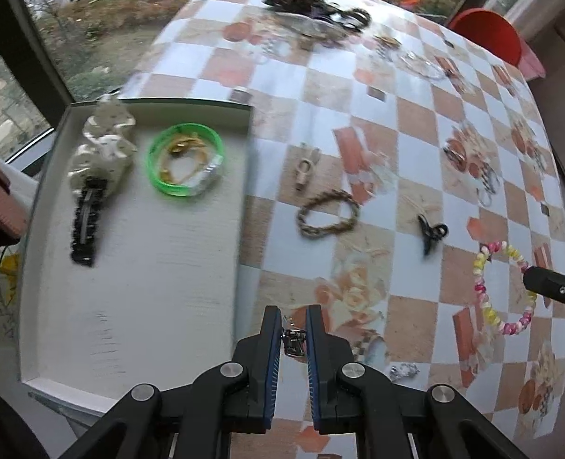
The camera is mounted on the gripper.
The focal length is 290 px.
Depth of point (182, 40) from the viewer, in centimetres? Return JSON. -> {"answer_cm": 32.1}
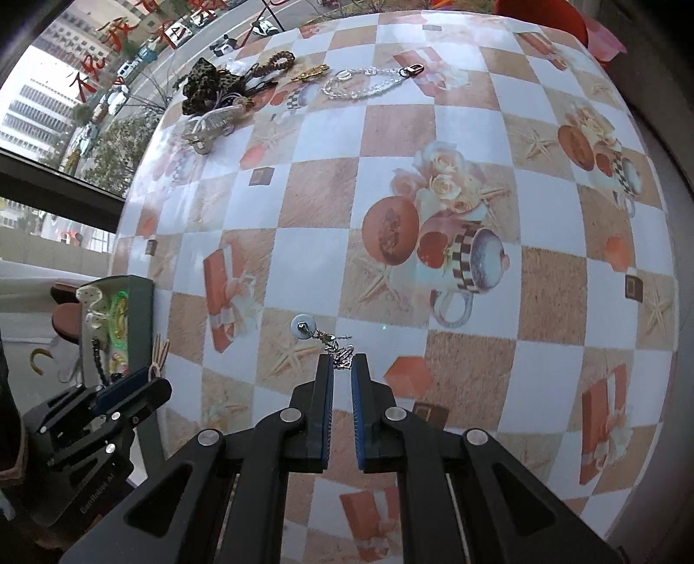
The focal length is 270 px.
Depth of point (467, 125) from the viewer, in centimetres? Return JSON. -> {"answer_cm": 17.5}
